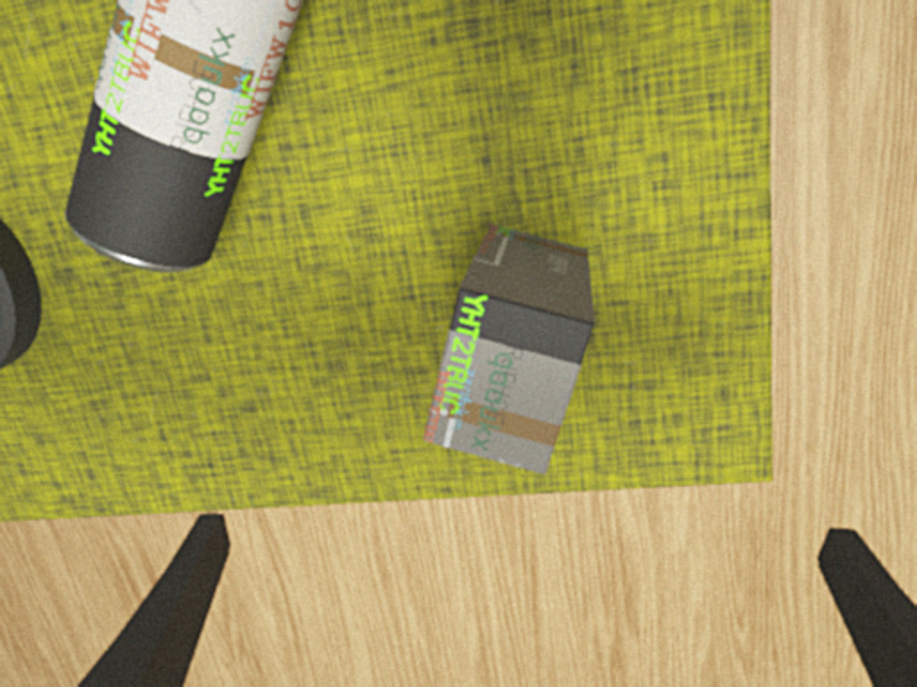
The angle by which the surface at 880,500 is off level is 0 degrees.
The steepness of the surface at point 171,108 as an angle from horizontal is 20 degrees.
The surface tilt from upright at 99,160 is 69 degrees.
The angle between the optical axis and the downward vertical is 23 degrees.
